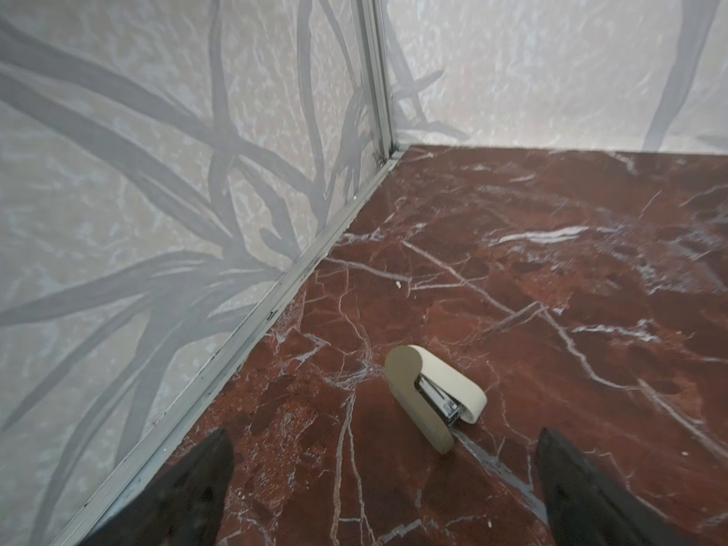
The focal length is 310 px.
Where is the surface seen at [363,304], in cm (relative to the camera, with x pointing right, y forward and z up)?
(0.1, 29.1, -2.8)

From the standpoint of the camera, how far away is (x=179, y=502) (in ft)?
0.245

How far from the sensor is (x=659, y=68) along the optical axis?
0.341 metres

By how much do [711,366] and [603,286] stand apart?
0.081 meters

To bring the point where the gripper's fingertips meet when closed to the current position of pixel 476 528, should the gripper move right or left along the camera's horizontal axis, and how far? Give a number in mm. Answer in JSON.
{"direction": "right", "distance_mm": 56}

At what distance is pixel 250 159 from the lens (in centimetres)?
35.3

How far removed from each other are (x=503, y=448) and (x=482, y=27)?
1.548ft

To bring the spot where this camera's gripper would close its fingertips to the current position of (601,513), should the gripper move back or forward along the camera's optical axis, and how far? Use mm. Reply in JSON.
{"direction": "back", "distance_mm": 31}

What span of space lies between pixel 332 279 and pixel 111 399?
0.211m

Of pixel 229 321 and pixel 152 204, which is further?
pixel 229 321

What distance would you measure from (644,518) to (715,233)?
1.126ft

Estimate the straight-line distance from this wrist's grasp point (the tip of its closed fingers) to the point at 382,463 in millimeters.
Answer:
120

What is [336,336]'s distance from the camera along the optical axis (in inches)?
10.71

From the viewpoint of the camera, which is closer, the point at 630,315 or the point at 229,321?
the point at 630,315

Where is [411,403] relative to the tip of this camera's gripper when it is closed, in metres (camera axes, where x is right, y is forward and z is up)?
(0.024, 0.097, -0.026)

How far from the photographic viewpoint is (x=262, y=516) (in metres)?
0.192

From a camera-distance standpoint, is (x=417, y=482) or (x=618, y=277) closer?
(x=417, y=482)

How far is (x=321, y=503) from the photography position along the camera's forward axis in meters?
0.189

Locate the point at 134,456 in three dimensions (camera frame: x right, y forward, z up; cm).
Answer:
(-20.5, 29.0, -15.4)

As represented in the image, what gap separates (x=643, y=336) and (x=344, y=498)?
23.4 cm

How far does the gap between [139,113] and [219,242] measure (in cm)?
12.3

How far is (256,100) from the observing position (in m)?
0.344

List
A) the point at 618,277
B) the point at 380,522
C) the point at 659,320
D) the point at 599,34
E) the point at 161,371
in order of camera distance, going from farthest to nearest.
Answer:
the point at 599,34 → the point at 161,371 → the point at 618,277 → the point at 659,320 → the point at 380,522

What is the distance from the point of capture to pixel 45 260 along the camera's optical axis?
0.750 feet

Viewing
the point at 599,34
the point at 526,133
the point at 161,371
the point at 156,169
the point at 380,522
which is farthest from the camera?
the point at 526,133

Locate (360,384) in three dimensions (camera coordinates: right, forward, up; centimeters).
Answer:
(-0.2, 23.6, -8.0)

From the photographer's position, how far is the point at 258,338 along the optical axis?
0.952 feet
